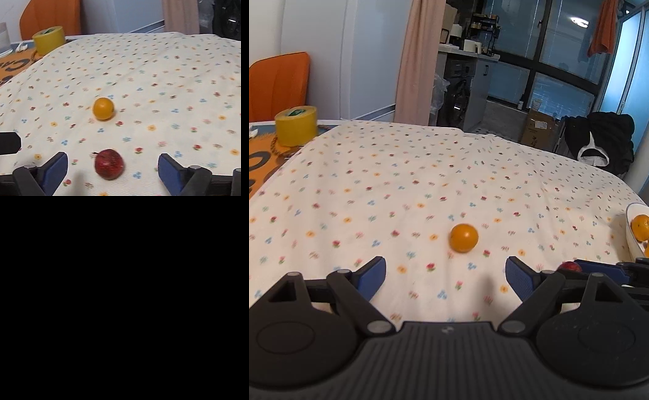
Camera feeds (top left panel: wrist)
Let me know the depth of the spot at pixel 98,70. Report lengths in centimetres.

~36.1 cm

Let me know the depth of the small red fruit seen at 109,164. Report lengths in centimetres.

~17.3 cm

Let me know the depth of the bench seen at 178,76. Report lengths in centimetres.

~30.3 cm

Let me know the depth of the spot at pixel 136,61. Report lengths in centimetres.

~36.7 cm

